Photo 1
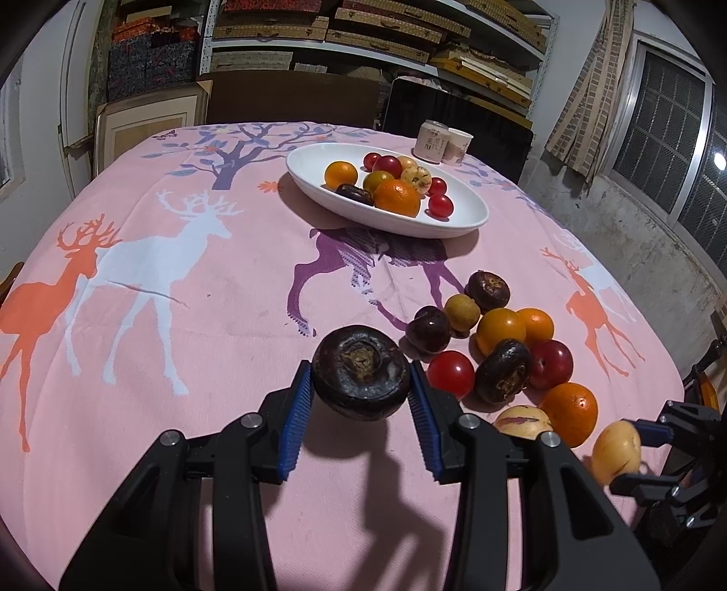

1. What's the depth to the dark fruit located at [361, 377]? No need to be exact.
It's 105 millimeters away.
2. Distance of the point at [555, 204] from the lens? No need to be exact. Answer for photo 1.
Approximately 1347 millimeters.
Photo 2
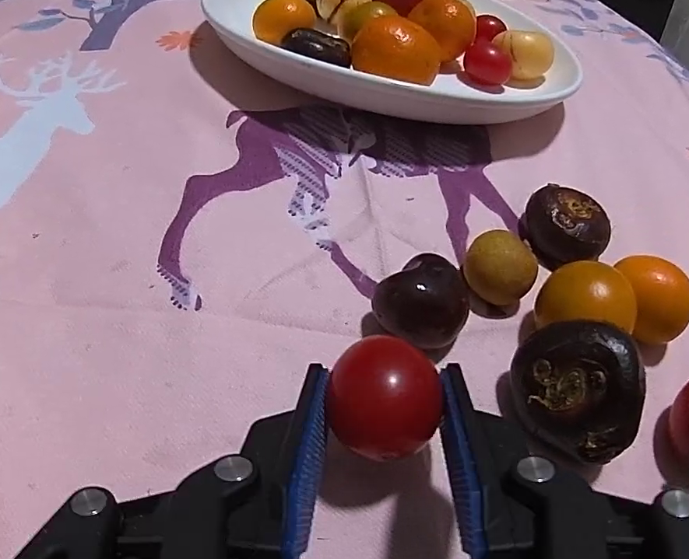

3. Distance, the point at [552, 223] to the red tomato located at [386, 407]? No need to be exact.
The distance is about 124 millimeters.
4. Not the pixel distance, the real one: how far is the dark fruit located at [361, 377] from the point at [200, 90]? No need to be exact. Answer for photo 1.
1417 millimeters or so.
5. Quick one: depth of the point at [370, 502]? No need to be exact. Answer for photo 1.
Around 107 millimeters.
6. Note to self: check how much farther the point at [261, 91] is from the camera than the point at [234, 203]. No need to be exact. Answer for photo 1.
About 713 millimeters further away.
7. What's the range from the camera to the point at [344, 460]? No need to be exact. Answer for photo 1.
Roughly 120 millimeters.
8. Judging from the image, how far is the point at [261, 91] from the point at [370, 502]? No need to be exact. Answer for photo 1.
1444 millimeters or so.
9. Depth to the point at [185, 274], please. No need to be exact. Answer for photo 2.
About 162 millimeters.
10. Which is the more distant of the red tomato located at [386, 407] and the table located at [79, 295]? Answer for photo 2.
The table, I'd say.
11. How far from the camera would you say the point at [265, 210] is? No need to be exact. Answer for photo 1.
The depth is 259 millimeters.
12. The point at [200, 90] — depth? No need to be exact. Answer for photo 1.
Around 840 millimeters.
